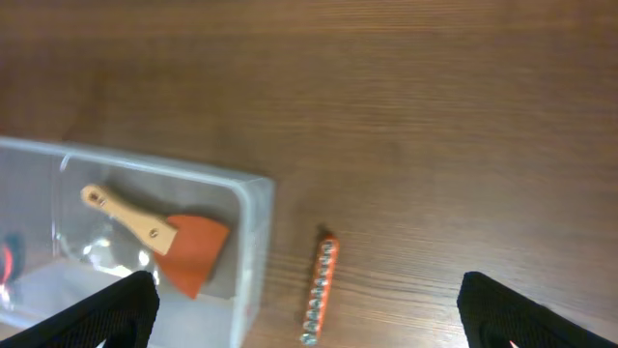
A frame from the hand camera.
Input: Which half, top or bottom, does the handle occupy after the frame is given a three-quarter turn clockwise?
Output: bottom
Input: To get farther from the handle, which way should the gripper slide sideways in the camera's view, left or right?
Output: right
